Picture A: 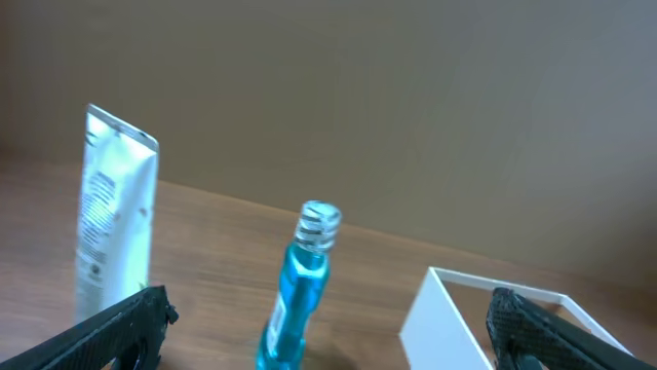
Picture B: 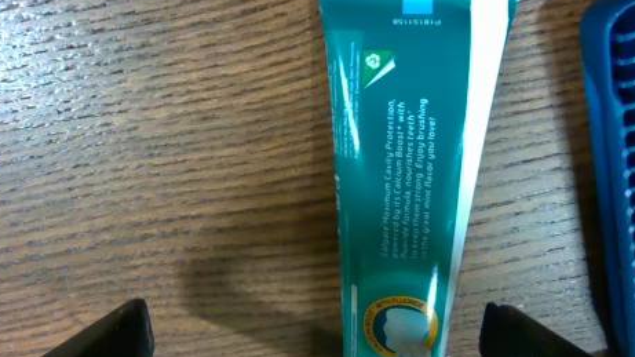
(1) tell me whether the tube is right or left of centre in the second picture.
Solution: right
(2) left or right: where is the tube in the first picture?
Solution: left
